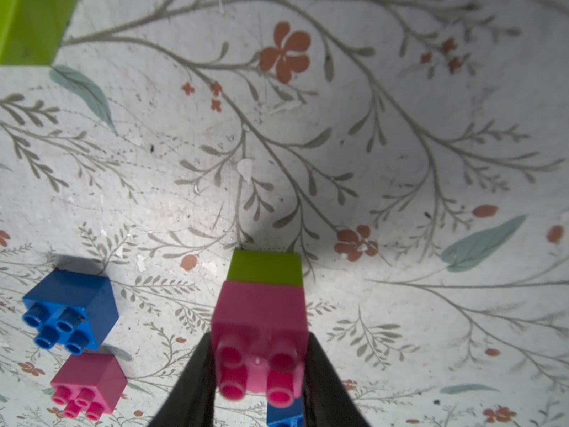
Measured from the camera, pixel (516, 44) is 7.7 centimetres away.
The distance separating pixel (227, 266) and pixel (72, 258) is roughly 8.3 centimetres.
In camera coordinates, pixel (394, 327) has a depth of 13.5 centimetres.
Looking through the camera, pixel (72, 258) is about 11.6 centimetres away.
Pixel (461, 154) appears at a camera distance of 9.2 centimetres.
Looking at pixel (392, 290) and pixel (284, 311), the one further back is pixel (392, 290).
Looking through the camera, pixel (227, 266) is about 11.7 centimetres away.
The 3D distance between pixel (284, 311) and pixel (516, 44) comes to 10.4 centimetres.
